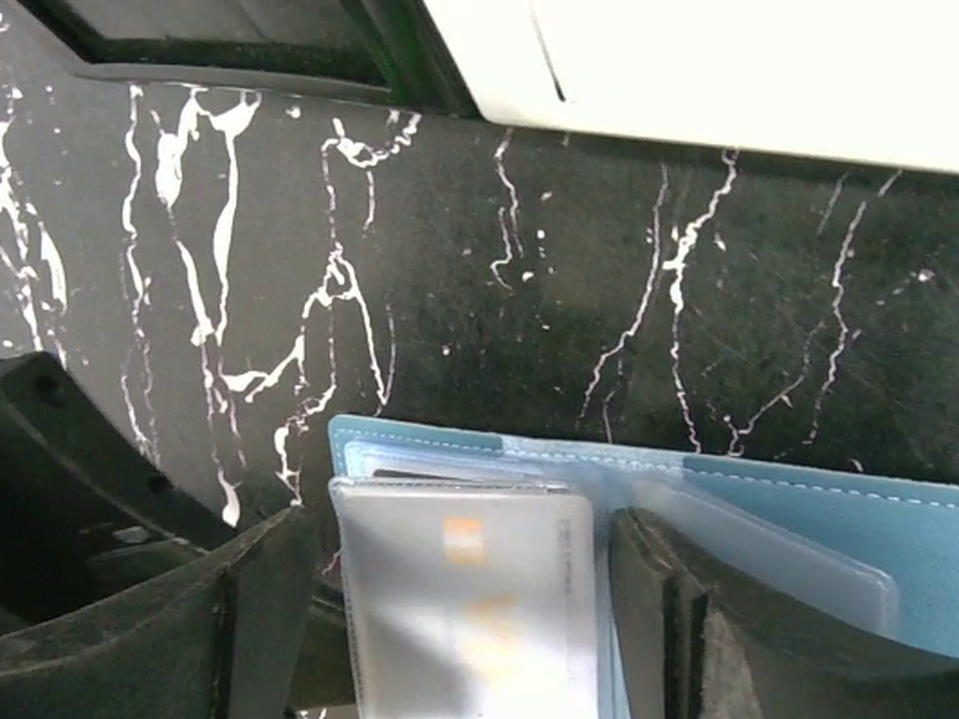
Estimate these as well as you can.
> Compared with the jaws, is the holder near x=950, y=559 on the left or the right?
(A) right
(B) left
(A)
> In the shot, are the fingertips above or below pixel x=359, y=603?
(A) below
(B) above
(B)
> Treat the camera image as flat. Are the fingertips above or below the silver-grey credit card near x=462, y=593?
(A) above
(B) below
(A)
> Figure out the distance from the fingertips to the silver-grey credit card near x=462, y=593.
1.5 cm
